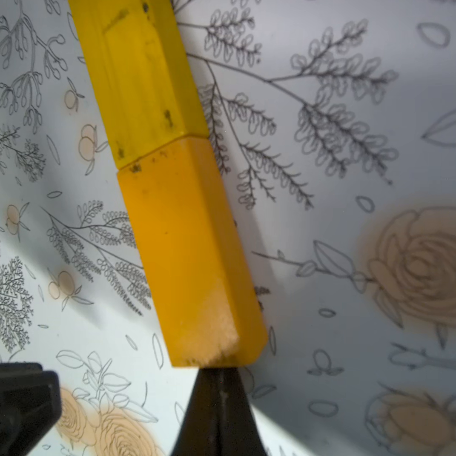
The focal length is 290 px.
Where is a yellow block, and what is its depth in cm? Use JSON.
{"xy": [138, 64], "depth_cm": 8.3}
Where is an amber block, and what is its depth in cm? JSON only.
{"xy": [185, 249], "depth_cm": 8.3}
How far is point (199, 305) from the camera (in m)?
0.083
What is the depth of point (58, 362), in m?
0.147
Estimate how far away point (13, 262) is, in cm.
15.6
